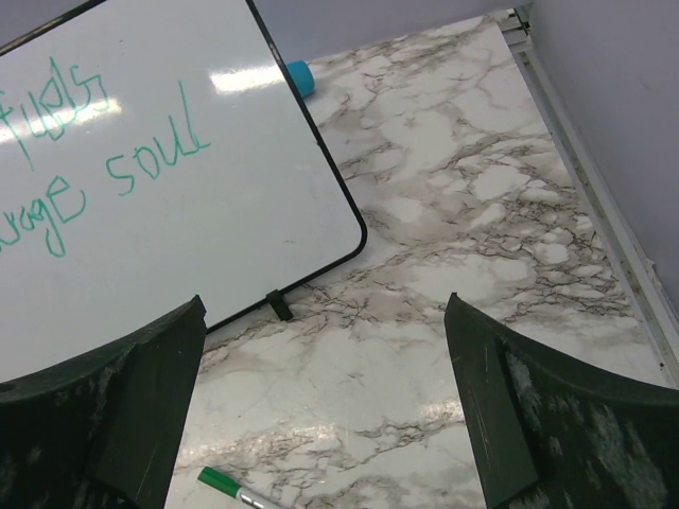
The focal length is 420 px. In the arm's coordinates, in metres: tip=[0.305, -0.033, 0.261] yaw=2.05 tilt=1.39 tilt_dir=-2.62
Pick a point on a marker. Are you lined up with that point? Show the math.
Marker: pixel (213, 477)
Spot straight below the gripper: (397, 415)
Error right in the image ≈ -0.163 m
Error up in the image ≈ -0.046 m
Image right, in the arm's axes = (cos(yaw), sin(yaw)) = (cos(2.05), sin(2.05)) = (-0.461, 0.887)
Image up, in the arm's axes = (-sin(yaw), cos(yaw)) = (-0.887, -0.461)
Move = error right * image right + error up * image up = -0.163 * (-0.461, 0.887) + (-0.046) * (-0.887, -0.461) = (0.116, -0.123) m
Target = tip + move = (0.305, -0.033) + (0.116, -0.123) = (0.421, -0.156) m
Length of the move = sqrt(0.116^2 + (-0.123)^2) = 0.169 m
Lined up (within 0.02 m)? 0.169 >= 0.02, so no
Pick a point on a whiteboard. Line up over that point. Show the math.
Whiteboard: pixel (171, 175)
Spot straight below the gripper: (397, 415)
Error right in the image ≈ -0.175 m
Error up in the image ≈ 0.192 m
Image right, in the arm's axes = (cos(yaw), sin(yaw)) = (cos(2.05), sin(2.05)) = (-0.461, 0.887)
Image up, in the arm's axes = (-sin(yaw), cos(yaw)) = (-0.887, -0.461)
Move = error right * image right + error up * image up = -0.175 * (-0.461, 0.887) + 0.192 * (-0.887, -0.461) = (-0.090, -0.244) m
Target = tip + move = (0.305, -0.033) + (-0.090, -0.244) = (0.215, -0.277) m
Length of the move = sqrt((-0.090)^2 + (-0.244)^2) = 0.260 m
Lined up to begin with (within 0.02 m)? 0.260 >= 0.02, so no
